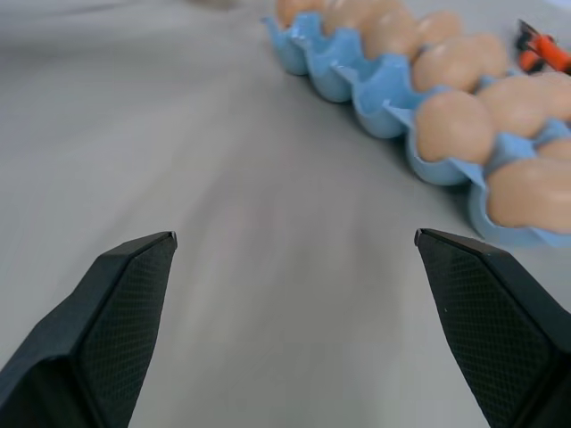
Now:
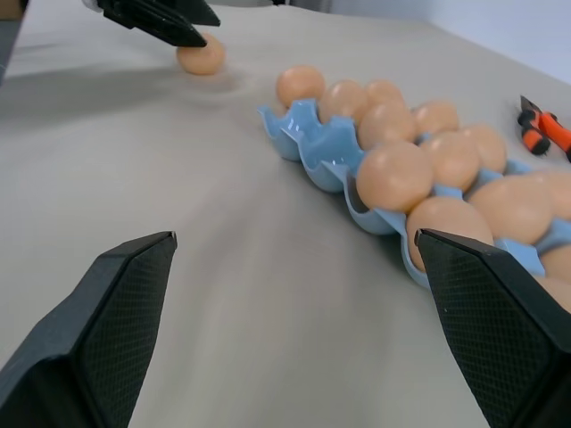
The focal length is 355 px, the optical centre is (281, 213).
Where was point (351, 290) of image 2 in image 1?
[362, 183]
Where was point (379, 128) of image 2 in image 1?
[384, 37]
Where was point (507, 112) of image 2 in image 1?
[504, 36]
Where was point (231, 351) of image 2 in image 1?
[257, 229]
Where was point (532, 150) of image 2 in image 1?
[527, 70]
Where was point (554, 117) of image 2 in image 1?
[552, 40]
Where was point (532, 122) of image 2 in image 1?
[529, 43]
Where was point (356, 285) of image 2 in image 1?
[366, 179]
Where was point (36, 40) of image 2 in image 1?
out of view
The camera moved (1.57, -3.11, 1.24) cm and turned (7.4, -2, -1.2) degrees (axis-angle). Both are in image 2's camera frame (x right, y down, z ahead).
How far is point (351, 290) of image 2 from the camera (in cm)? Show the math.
Match in image 1: (362, 183)
Lens distortion: small
Corrected for the turn = (362, 183) rotated by (-7.4, 2, 1.2) degrees = (375, 231)
Shift in y = 231 − 290 = -59 px
Pixels from centre = 231 − 213 = 18 px
Depth = (focal length × move down − pixels from centre × move ahead) / shift = (355 × (-3.11) − 18 × 1.24) / (-59) = (-1104.05 − 22.32) / (-59) = -1126.37 / (-59) = 19.1 cm
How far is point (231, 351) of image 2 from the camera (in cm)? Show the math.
Match in image 1: (257, 229)
Lens distortion: small
Corrected for the turn = (257, 229) rotated by (-7.4, 2, 1.2) degrees = (268, 275)
Shift in y = 275 − 351 = -76 px
Pixels from centre = 275 − 213 = 62 px
Depth = (focal length × move down − pixels from centre × move ahead) / shift = (355 × (-3.11) − 62 × 1.24) / (-76) = (-1104.05 − 76.88) / (-76) = -1180.93 / (-76) = 15.5 cm
